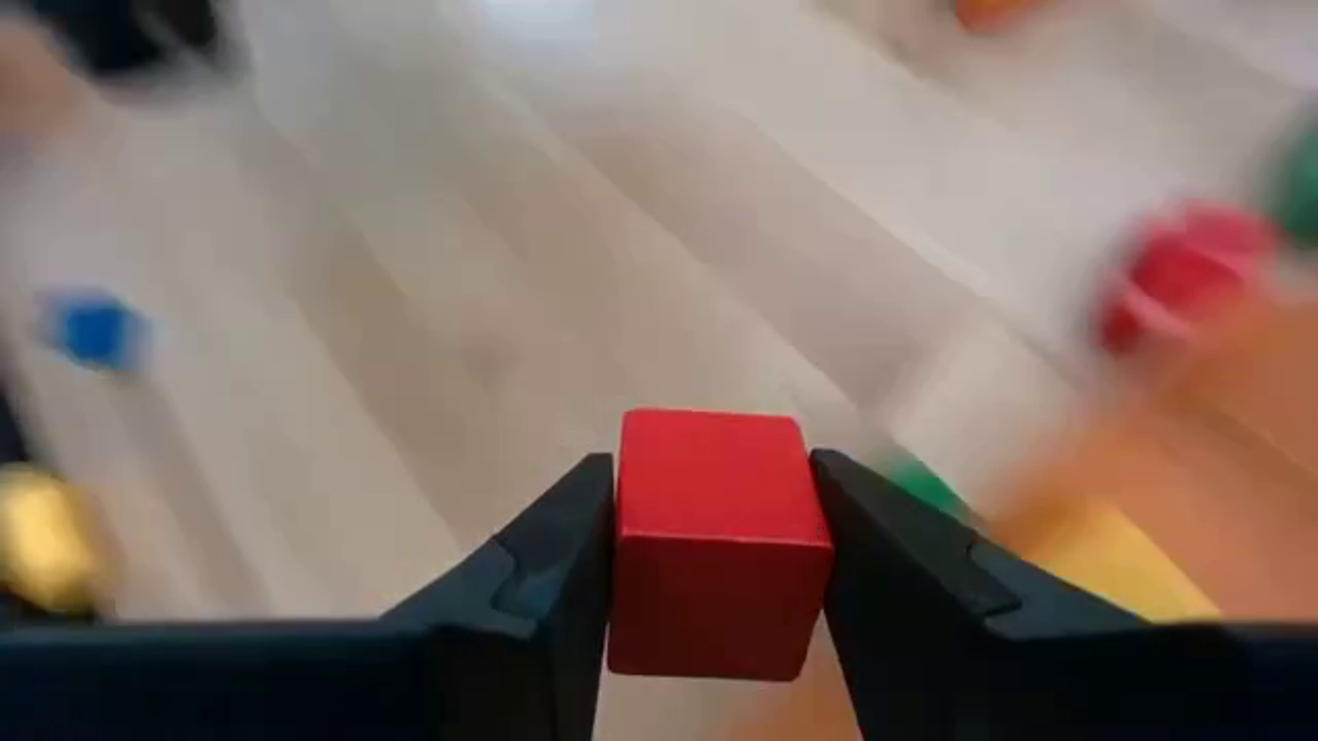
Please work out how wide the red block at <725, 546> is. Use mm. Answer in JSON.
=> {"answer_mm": 27}
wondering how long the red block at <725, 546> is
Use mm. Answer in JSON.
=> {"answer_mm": 38}
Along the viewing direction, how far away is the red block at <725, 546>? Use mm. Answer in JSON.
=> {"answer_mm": 83}
